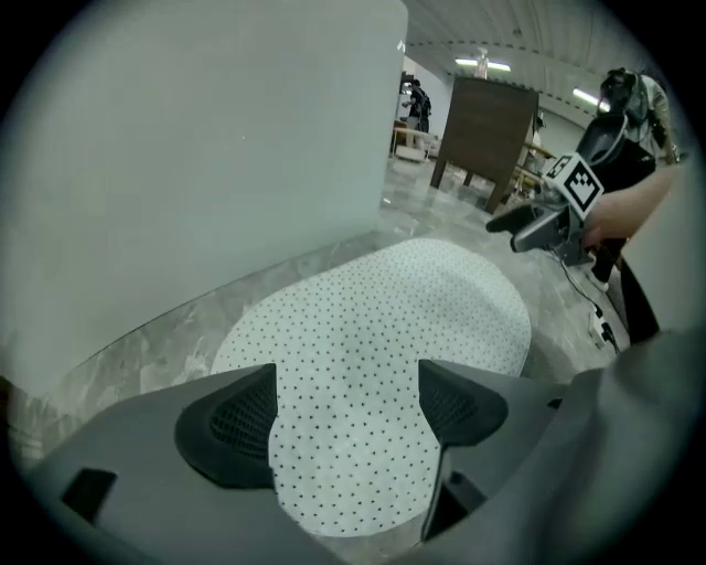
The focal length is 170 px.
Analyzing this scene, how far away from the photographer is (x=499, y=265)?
39.6 centimetres

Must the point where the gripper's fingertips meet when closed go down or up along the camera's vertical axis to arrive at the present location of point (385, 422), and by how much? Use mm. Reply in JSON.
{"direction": "down", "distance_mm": 108}

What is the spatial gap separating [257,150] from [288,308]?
0.247 metres

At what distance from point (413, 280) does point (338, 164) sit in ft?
0.885

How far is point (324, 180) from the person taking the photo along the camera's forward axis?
28.1 cm

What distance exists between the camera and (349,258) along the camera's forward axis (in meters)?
0.367

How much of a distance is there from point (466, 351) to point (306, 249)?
364 mm

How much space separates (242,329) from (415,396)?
26.4cm

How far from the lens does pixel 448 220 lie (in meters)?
0.576

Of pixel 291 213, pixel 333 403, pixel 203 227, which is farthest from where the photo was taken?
pixel 291 213

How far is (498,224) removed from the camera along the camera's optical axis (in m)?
0.246

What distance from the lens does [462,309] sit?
28.0cm

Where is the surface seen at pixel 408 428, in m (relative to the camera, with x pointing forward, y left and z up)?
(0.154, -0.072, -0.170)

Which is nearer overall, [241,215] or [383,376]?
[383,376]

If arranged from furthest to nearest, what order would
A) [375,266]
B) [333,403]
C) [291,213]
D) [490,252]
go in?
[490,252] → [375,266] → [291,213] → [333,403]

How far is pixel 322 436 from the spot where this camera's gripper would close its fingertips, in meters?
0.128

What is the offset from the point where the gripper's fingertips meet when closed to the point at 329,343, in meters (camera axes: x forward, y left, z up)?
(0.117, 0.034, -0.029)

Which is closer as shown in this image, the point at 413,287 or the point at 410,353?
the point at 410,353

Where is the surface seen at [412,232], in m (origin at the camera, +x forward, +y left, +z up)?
(0.479, -0.198, 0.163)

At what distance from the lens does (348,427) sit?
6.15 inches

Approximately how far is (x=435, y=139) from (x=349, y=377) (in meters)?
5.852

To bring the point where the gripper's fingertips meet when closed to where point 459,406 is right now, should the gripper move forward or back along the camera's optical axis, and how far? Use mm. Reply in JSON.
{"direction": "back", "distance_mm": 56}

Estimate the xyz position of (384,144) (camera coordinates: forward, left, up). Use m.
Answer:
(0.299, -0.082, 0.313)

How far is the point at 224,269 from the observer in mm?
267

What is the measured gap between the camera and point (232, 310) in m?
0.253

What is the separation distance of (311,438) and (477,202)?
4.436 ft

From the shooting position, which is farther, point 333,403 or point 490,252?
point 490,252
